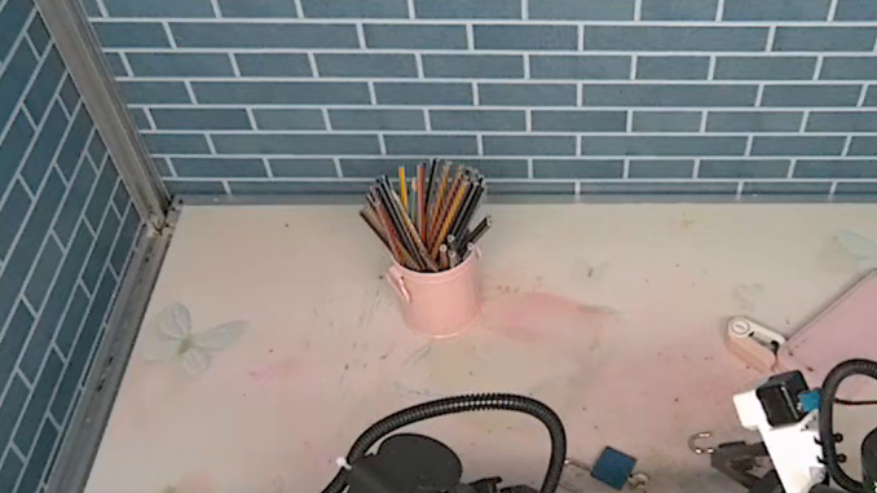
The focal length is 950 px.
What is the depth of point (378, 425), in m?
0.590
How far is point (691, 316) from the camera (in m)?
1.114
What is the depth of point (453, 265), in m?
1.005
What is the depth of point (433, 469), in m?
0.617
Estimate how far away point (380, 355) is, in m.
1.082
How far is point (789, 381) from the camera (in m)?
0.675
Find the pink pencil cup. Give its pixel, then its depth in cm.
(444, 304), 105.6 cm
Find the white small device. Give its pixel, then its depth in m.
(740, 326), 1.078 m
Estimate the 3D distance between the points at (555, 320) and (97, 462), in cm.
51.2
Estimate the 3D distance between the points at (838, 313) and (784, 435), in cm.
44.8
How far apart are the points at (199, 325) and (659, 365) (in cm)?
53.4
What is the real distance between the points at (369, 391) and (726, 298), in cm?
42.9
